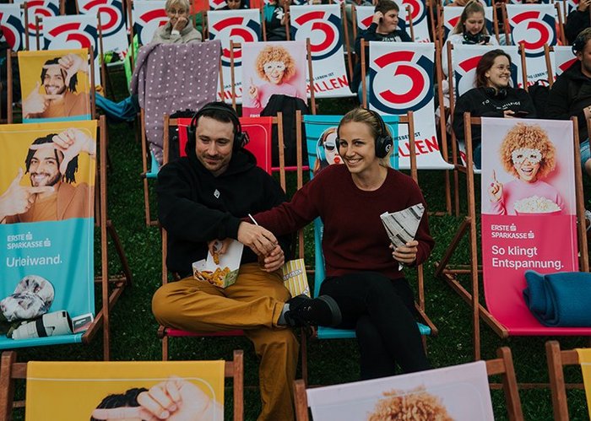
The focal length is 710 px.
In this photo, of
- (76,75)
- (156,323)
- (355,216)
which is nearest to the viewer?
(355,216)

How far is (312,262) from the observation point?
4398mm

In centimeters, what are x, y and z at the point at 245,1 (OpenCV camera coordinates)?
(-56, -233, 794)

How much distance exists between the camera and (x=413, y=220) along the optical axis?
2949mm

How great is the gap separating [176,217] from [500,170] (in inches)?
66.0

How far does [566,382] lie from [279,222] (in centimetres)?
153

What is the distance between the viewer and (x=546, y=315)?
3139 mm

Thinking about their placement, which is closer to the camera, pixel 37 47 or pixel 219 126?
pixel 219 126

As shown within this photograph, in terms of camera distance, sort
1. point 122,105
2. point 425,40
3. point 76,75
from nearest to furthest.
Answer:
1. point 76,75
2. point 122,105
3. point 425,40

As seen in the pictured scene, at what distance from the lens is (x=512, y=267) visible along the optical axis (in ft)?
11.6

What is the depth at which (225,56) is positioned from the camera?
20.6 ft

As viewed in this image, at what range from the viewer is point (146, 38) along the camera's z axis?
675 cm

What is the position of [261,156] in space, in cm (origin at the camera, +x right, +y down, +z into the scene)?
(-18, -28, 372)

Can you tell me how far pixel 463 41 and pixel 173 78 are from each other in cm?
253

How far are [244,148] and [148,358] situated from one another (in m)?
1.14

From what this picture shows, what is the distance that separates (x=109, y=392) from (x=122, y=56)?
223 inches

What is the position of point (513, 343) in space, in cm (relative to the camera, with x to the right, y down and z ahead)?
(112, 69, 366)

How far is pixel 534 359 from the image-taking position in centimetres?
352

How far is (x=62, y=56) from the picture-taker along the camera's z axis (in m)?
4.89

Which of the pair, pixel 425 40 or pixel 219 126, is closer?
pixel 219 126

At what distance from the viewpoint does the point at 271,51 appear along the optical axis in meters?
5.38

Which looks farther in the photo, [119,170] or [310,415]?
[119,170]

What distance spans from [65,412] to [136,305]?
194 cm
